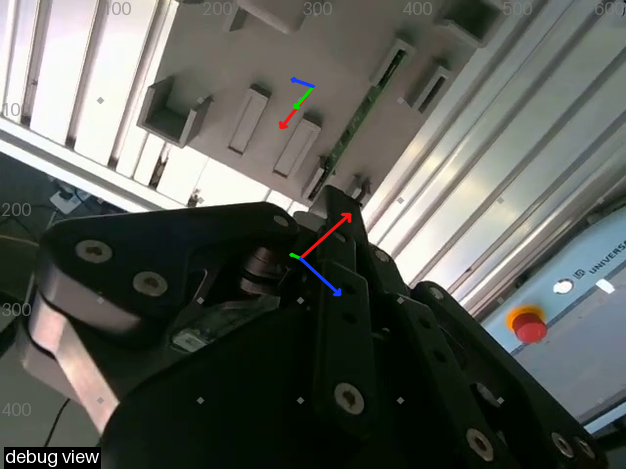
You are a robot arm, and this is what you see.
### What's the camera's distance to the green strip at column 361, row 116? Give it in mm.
about 312 mm

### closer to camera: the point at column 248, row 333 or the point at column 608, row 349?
the point at column 248, row 333

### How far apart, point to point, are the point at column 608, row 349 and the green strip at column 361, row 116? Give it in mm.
about 365 mm

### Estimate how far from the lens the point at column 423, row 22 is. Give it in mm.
about 279 mm

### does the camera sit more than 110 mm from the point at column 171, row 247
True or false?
false

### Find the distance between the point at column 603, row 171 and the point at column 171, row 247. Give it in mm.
about 386 mm

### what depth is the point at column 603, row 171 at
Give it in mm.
about 337 mm

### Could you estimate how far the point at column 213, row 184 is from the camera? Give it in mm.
about 363 mm

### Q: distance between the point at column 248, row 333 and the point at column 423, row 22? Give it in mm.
about 281 mm

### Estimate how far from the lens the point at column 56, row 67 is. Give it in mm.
about 314 mm

